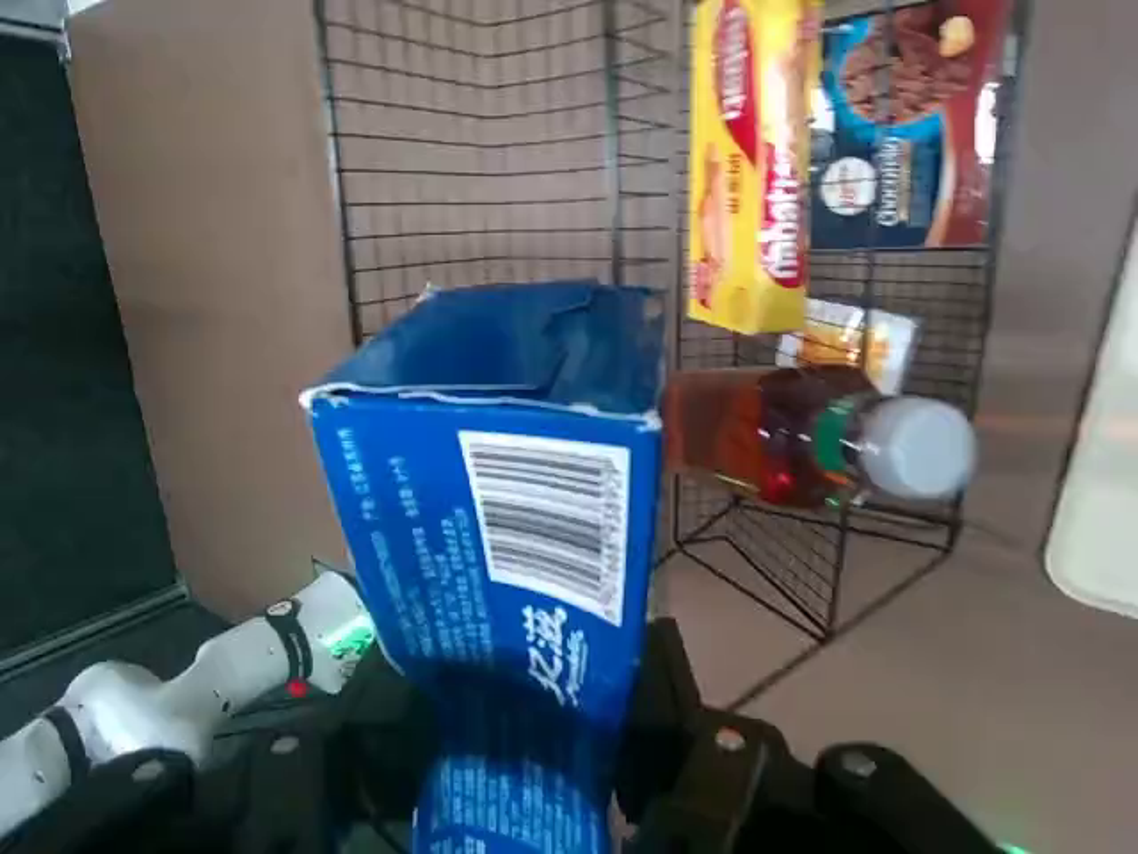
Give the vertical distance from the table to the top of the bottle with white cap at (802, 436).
It reaches 33.4 centimeters.

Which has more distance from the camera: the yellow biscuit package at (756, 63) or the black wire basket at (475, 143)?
The black wire basket is further.

